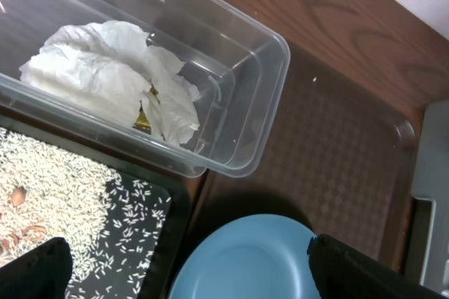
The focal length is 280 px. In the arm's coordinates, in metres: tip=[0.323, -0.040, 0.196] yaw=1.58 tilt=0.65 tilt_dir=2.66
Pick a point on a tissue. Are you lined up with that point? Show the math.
Tissue: pixel (96, 66)
Going straight down, the gripper lands at: (122, 205)
Offset right in the image ≈ -0.032 m
Offset up in the image ≈ 0.115 m
Image right, in the arm's axes = (cos(yaw), sin(yaw)) = (cos(1.58), sin(1.58)) = (-0.009, 1.000)
Image up, in the arm's axes = (-sin(yaw), cos(yaw)) = (-1.000, -0.009)
Move = offset right × image right + offset up × image up = -0.032 × (-0.009, 1.000) + 0.115 × (-1.000, -0.009) = (-0.115, -0.033) m
Goal = tip + move = (0.323, -0.040) + (-0.115, -0.033) = (0.208, -0.073) m
Distance to move = √((-0.115)² + (-0.033)²) = 0.120 m
Lined up (within 0.02 m)? 0.120 ≥ 0.02, so no
